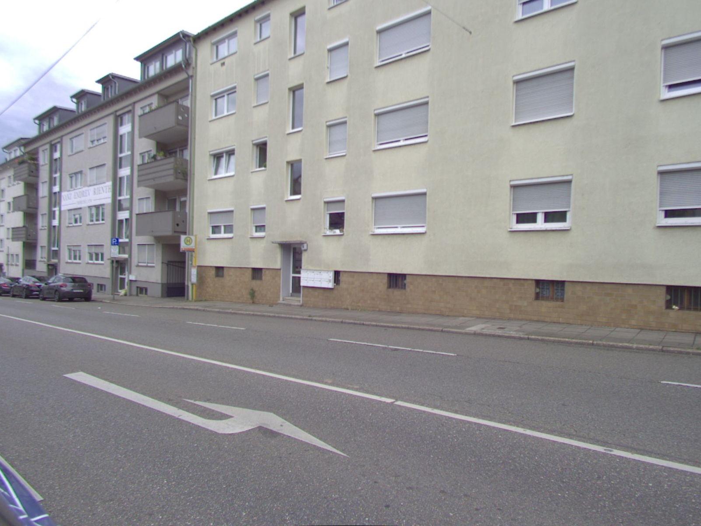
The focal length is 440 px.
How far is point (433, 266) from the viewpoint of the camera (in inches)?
547

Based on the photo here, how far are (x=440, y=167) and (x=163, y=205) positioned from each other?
1870 cm

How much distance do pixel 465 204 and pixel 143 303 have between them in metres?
18.2

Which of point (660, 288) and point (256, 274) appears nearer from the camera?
point (660, 288)

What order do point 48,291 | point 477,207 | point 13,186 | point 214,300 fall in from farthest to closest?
point 13,186
point 48,291
point 214,300
point 477,207

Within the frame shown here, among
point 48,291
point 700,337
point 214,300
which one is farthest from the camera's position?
point 48,291

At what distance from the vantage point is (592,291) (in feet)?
36.4

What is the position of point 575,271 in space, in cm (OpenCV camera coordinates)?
(581, 23, 1131)

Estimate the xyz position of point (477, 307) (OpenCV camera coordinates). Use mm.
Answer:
(3777, 1285, 12989)

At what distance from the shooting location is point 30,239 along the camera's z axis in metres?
38.8

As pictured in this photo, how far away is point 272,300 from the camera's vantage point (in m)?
18.9

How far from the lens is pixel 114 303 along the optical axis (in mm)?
24163

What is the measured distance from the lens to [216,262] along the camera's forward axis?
21365mm

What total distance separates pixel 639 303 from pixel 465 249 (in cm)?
460

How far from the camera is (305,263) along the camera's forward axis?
57.5ft

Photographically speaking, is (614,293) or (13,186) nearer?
(614,293)

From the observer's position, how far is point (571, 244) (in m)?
11.4

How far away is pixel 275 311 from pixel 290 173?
5.77 m

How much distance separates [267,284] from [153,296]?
1026 centimetres

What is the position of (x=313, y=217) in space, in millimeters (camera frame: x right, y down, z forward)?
(-1464, -1738, 17295)

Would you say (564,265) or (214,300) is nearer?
(564,265)

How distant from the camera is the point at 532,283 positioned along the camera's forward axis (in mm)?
12006

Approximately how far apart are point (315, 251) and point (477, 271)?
6695 millimetres
